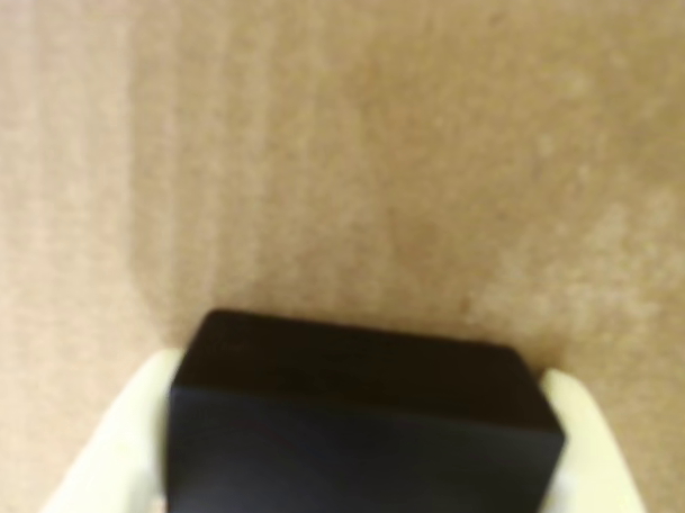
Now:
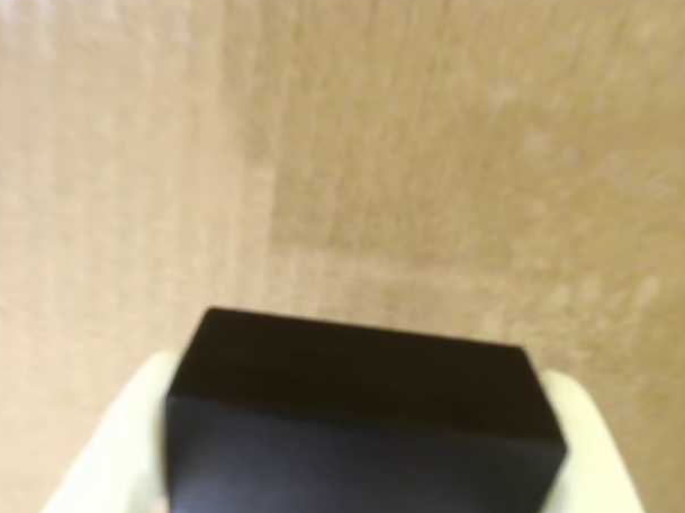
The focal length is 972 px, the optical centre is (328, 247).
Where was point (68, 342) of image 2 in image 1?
out of view
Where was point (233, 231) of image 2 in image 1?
[122, 143]
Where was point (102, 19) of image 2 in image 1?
out of view
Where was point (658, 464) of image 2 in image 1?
out of view
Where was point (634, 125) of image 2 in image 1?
out of view
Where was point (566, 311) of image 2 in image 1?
[623, 242]
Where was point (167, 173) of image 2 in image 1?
[9, 56]
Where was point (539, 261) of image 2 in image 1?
[580, 169]
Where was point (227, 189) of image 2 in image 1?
[104, 78]
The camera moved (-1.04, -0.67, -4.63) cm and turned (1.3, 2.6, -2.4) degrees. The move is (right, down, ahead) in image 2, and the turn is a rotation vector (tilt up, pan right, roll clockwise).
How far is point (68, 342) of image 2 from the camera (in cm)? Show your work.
In image 1: out of view, so can't triangulate
Estimated depth ≈ 15.1 cm
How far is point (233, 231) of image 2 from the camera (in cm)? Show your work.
In image 1: (122, 143)
Lens distortion: small
Corrected for the turn = (122, 143) rotated by (-1.3, -2.6, 2.4) degrees = (80, 155)
Disparity in x = 80 − 233 = -153 px
Pixels from centre = 80 − 328 = -248 px
Depth = (focal length × move right − pixels from centre × move ahead) / disparity = (972 × (-1.04) − (-248) × (-4.63)) / (-153) = (-1010.88 − 1148.24) / (-153) = -2159.12 / (-153) = 14.1 cm
